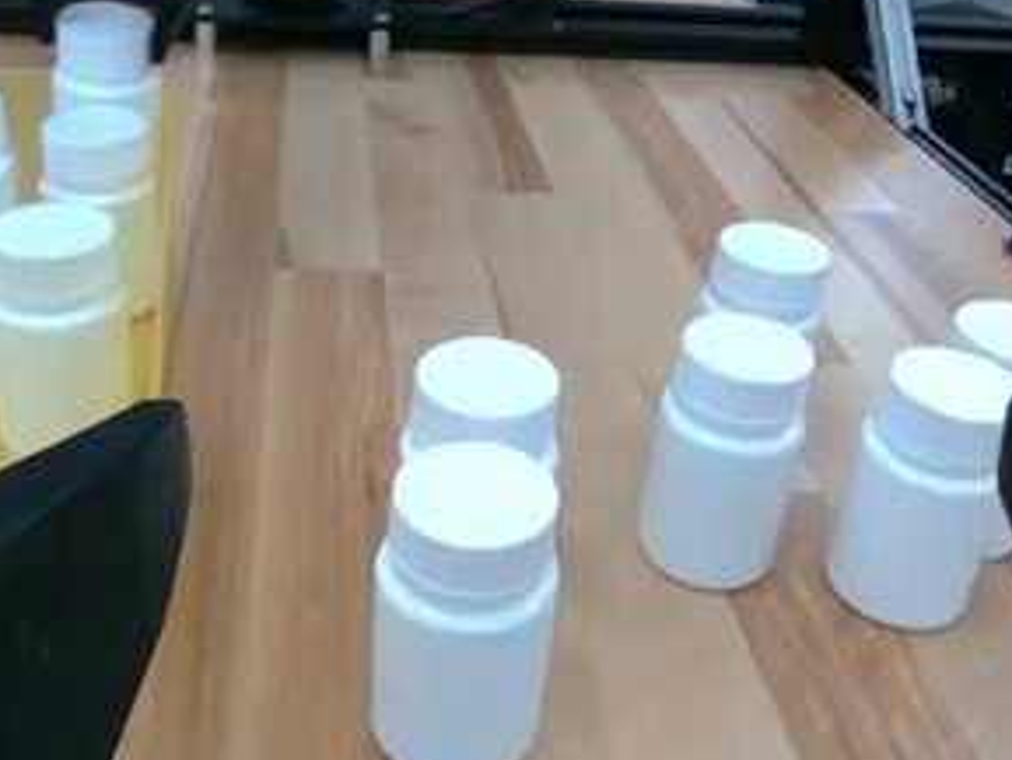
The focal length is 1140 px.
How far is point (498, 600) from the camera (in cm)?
23.2
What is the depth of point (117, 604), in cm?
9.1
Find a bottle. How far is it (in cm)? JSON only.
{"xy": [470, 551], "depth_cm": 22.6}
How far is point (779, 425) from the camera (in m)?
0.30
